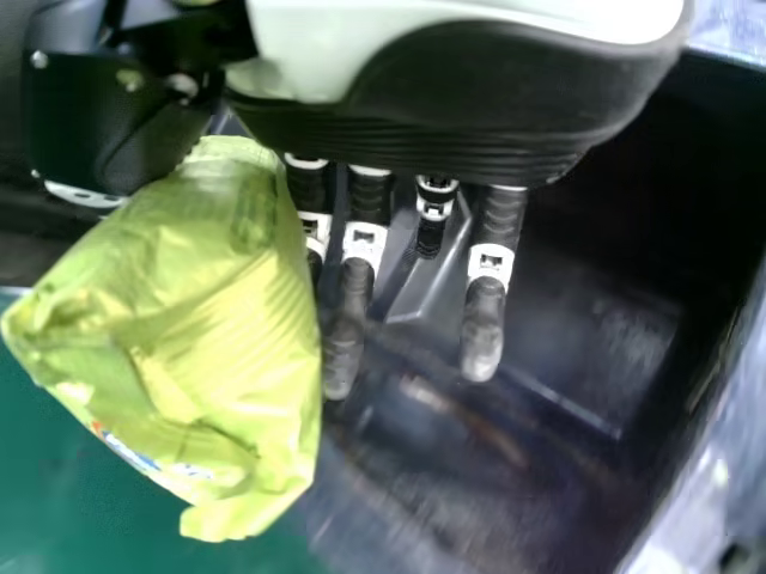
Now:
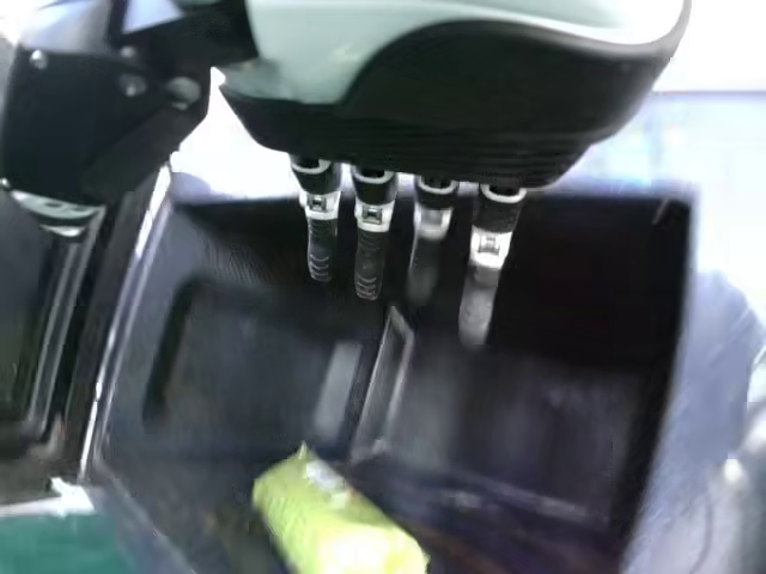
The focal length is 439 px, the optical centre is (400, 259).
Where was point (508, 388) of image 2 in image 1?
[554, 285]
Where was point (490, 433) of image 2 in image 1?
[527, 325]
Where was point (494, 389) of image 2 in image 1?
[541, 284]
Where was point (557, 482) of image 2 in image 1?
[580, 386]
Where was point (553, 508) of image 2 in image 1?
[571, 411]
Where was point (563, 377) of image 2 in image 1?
[609, 287]
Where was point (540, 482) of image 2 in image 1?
[564, 383]
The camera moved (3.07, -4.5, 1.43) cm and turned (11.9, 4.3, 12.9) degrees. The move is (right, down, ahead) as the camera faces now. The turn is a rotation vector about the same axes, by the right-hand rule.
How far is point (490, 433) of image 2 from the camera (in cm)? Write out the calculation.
Same point in image 1: (527, 325)
Lens distortion: too large to triangulate
Depth ≈ 41.4 cm
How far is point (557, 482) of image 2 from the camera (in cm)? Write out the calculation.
Same point in image 1: (580, 386)
Lens distortion: too large to triangulate
Depth ≈ 35.7 cm
